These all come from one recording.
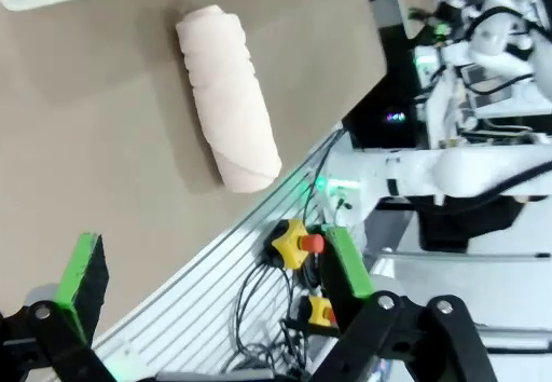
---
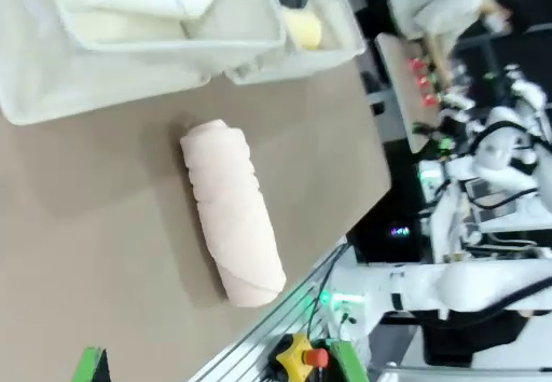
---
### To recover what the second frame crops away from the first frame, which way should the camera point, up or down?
down

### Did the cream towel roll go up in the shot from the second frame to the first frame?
yes

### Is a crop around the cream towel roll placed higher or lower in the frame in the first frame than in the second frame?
higher

